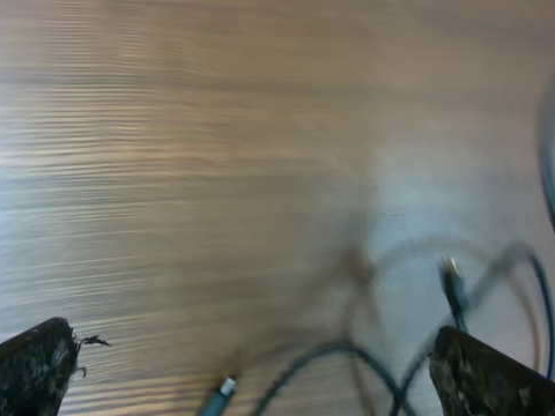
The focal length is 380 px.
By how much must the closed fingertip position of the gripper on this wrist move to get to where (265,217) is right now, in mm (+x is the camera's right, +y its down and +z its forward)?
(-2, -28, 144)

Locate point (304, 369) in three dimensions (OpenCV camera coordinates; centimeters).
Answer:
(1.8, 10.7, 24.9)

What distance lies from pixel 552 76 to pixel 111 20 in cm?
33.9

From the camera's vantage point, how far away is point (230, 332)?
0.763 ft

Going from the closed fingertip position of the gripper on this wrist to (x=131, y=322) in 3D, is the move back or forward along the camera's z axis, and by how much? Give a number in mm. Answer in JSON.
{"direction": "forward", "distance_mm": 118}

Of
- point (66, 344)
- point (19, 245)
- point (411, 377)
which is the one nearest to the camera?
point (66, 344)

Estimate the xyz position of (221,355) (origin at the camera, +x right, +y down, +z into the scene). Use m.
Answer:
(-0.035, 0.092, 0.231)

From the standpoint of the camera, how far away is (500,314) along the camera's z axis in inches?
11.94

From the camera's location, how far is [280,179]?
0.242m

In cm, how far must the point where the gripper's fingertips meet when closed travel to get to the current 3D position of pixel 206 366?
15.2

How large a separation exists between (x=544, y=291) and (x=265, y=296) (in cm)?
24.1

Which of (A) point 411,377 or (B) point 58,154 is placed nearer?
(B) point 58,154

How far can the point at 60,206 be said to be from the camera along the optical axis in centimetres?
20.0

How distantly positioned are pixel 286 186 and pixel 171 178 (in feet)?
0.237

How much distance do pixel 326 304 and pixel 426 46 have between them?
19.9cm

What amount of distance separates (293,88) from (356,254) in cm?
12.0

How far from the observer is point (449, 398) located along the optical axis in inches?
3.53

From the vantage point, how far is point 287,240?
0.244 meters

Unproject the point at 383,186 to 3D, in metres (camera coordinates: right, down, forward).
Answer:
(0.074, -0.015, 0.267)

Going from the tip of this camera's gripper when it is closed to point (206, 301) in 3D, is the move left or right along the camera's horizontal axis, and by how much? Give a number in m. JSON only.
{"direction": "left", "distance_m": 0.037}

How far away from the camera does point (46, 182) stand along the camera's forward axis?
198 mm

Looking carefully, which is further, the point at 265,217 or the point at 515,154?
the point at 515,154

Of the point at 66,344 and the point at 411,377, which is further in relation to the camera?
the point at 411,377

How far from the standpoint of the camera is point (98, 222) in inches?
8.14

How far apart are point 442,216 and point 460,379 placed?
21.7 cm

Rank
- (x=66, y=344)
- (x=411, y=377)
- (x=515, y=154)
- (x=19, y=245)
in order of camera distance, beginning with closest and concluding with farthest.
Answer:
(x=66, y=344), (x=19, y=245), (x=411, y=377), (x=515, y=154)

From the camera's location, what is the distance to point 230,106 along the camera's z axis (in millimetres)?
231
